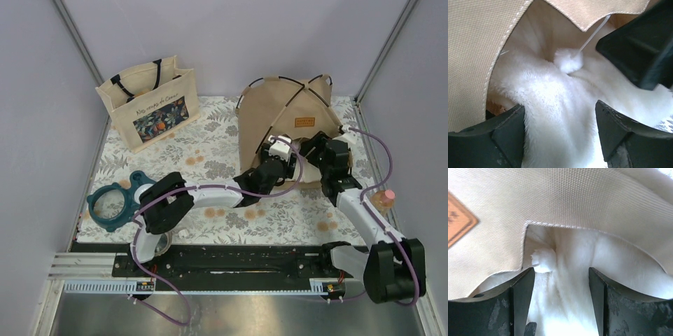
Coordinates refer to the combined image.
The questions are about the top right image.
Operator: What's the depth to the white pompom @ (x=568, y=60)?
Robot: about 7.7 in
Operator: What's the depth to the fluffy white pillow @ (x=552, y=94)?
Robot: about 5.6 in
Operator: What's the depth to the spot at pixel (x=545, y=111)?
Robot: about 5.1 in
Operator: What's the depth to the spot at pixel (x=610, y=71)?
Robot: about 8.1 in
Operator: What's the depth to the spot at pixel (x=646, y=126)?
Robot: about 3.3 in
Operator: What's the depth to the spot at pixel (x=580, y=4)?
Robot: about 3.6 in
